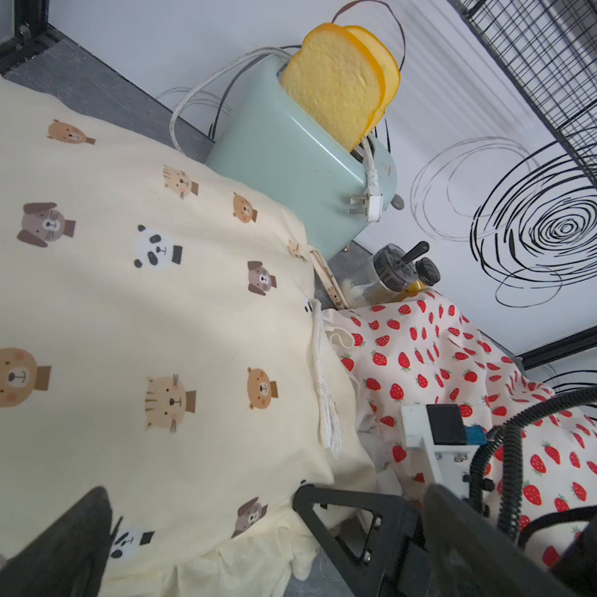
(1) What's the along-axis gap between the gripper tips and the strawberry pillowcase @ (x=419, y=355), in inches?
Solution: 11.5
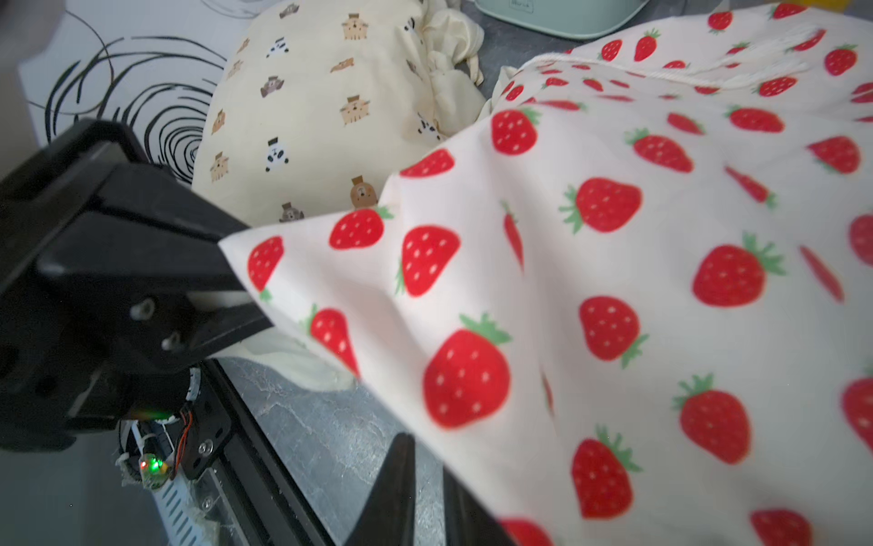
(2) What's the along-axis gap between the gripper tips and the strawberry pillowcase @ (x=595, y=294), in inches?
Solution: 0.8
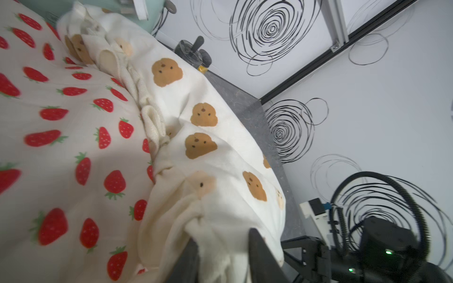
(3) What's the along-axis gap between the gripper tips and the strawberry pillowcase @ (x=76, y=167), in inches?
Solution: 1.1
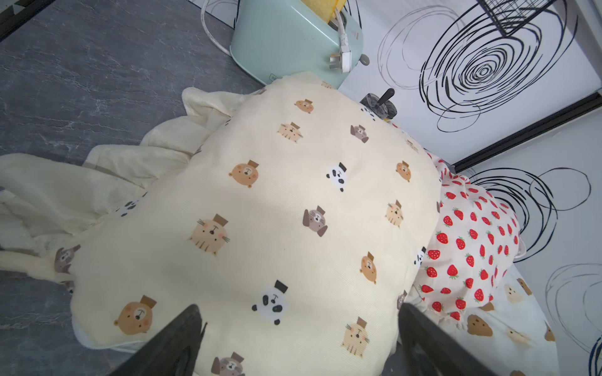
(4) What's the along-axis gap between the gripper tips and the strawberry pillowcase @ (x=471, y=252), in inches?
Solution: 7.6
